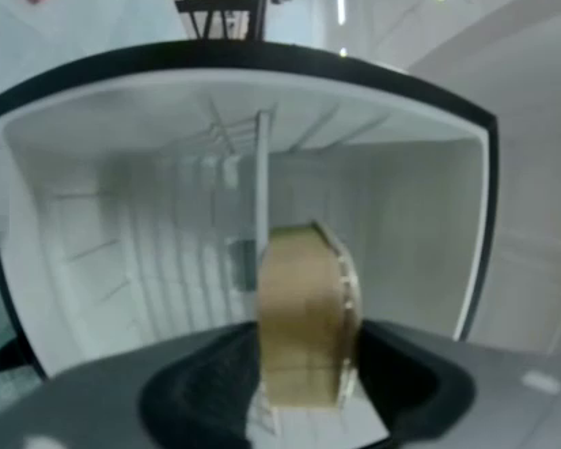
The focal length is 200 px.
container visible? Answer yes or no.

Yes.

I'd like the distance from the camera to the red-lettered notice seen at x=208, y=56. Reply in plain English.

The camera can't see the red-lettered notice from here.

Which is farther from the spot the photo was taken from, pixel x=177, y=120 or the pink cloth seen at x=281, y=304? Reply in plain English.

I can't answer that: there isn't a pink cloth in the photo.

